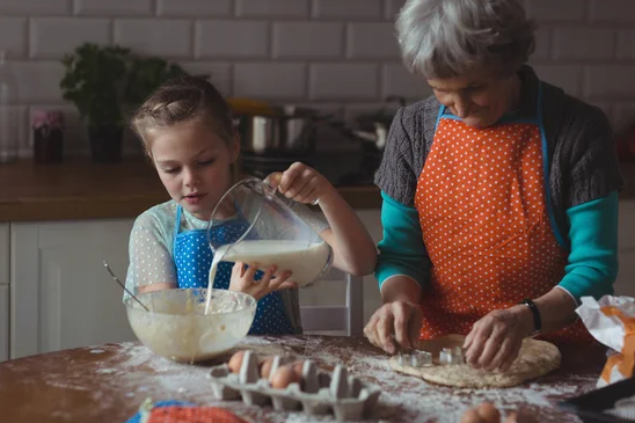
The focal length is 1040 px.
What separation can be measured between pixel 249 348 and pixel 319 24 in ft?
5.67

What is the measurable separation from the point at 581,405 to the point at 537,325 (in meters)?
0.29

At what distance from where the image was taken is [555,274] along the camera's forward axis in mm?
1817

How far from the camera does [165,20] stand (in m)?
3.03

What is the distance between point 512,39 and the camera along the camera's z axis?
1.58m

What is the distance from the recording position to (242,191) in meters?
1.99

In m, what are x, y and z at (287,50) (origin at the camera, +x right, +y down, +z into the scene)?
(-0.09, -0.49, 3.16)

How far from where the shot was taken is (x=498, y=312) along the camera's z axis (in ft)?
5.04

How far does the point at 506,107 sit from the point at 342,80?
1.47 metres

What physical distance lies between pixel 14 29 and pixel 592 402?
6.95 feet

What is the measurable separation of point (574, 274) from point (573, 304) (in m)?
0.06

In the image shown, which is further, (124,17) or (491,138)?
(124,17)

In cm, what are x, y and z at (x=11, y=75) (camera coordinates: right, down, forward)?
(-86, -38, 292)

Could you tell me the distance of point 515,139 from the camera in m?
1.80

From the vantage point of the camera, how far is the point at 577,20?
3436mm

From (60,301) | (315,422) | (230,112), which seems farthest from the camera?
(60,301)

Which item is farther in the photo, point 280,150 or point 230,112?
point 280,150

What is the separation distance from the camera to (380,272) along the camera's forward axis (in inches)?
73.6

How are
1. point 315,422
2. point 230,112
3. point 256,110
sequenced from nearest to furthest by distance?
1. point 315,422
2. point 230,112
3. point 256,110

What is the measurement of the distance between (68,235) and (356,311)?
31.2 inches

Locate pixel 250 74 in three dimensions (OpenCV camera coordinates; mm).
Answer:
(-201, -412, 3136)

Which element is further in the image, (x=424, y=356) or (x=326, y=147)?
(x=326, y=147)

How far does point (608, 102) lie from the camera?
3.50 metres
